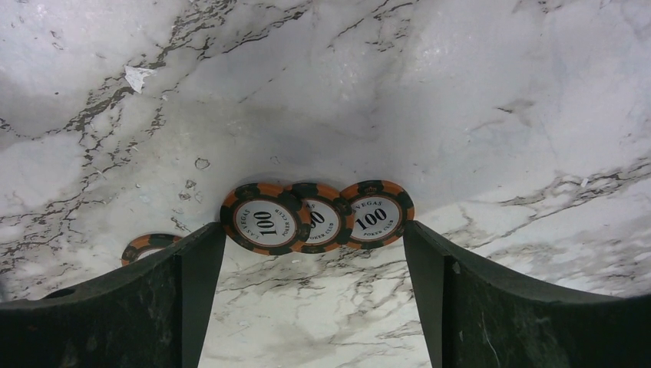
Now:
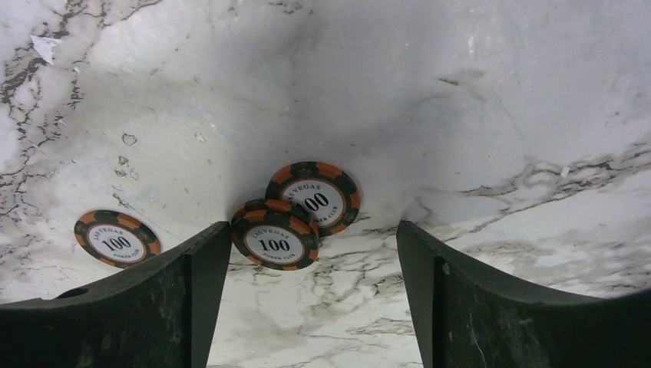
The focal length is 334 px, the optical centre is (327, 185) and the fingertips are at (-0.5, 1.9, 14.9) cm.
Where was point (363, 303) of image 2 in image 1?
[397, 308]
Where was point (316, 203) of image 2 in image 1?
[375, 218]
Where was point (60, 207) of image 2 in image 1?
[109, 233]
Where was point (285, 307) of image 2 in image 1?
[323, 318]
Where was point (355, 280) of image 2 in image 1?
[394, 287]
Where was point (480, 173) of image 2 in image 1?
[518, 186]
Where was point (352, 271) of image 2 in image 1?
[393, 278]
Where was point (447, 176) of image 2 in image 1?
[490, 189]
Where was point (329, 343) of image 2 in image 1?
[358, 349]
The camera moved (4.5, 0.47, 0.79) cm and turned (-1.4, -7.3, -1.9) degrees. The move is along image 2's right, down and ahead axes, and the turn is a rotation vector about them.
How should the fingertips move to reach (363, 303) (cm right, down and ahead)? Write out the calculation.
In image 1: (397, 308)
Lens distortion: small
Corrected for the turn = (397, 308) rotated by (1.4, 7.3, 1.9) degrees = (438, 306)
Parallax in x = 438 - 363 = 75 px
Pixels from centre = 438 - 327 = 111 px
Depth = (focal length * move right - pixels from centre * move ahead) / parallax = (334 * 4.5 - 111 * 0.79) / 75 = (1503 - 87.69) / 75 = 1415.31 / 75 = 18.9 cm
Right of the camera = (x - centre x) * depth / focal length = (363 - 327) * 18.9 / 334 = 2.0 cm
Down from the camera = (y - centre y) * depth / focal length = (303 - 185) * 18.9 / 334 = 6.7 cm
From the fingertips = (right, down, depth) - fingertips = (2.0, 6.7, 18.9) - (-0.5, 1.9, 14.9) = (2.5, 4.8, 4.0) cm
Would the fingertips close on that exact spot? no
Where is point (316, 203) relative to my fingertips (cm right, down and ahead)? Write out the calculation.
In image 1: (375, 218)
Lens distortion: small
Corrected for the turn = (375, 218) rotated by (1.4, 7.3, 1.9) degrees = (418, 213)
Parallax in x = 418 - 316 = 102 px
Pixels from centre = 418 - 327 = 91 px
Depth = (focal length * move right - pixels from centre * move ahead) / parallax = (334 * 4.5 - 91 * 0.79) / 102 = (1503 - 71.89) / 102 = 1431.11 / 102 = 14.0 cm
Right of the camera = (x - centre x) * depth / focal length = (316 - 327) * 14.0 / 334 = -0.5 cm
Down from the camera = (y - centre y) * depth / focal length = (203 - 185) * 14.0 / 334 = 0.8 cm
From the fingertips = (right, down, depth) - fingertips = (-0.5, 0.8, 14.0) - (-0.5, 1.9, 14.9) = (0.0, -1.1, -0.9) cm
Would the fingertips close on that exact spot? maybe
